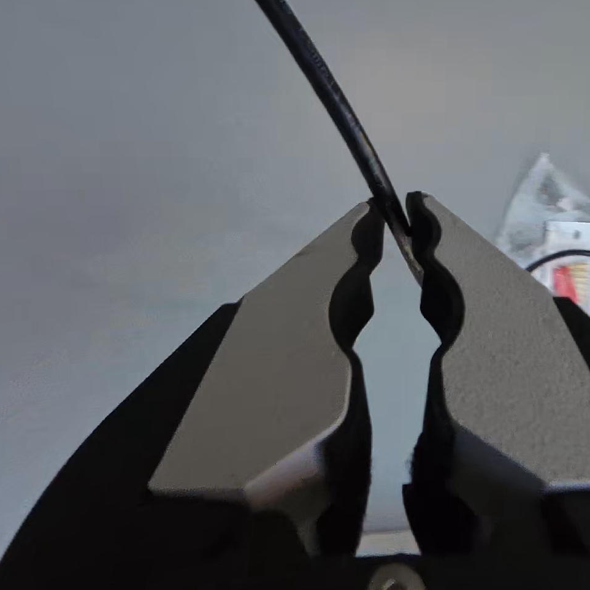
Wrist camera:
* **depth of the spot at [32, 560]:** 68 millimetres
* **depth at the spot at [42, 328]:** 244 millimetres
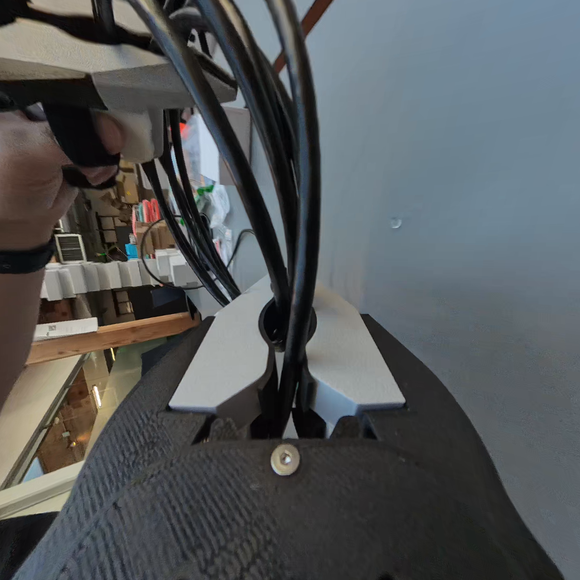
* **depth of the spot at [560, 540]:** 123 millimetres
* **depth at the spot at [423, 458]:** 54 millimetres
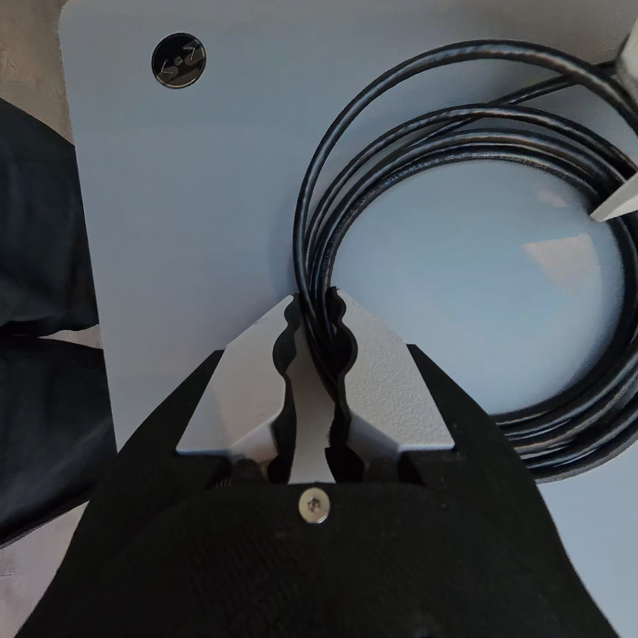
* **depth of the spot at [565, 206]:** 146 millimetres
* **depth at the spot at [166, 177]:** 165 millimetres
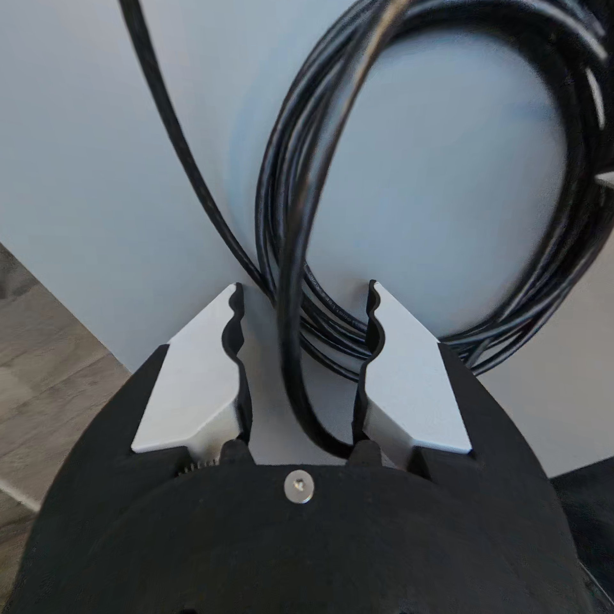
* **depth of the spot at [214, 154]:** 128 millimetres
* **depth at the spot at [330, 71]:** 114 millimetres
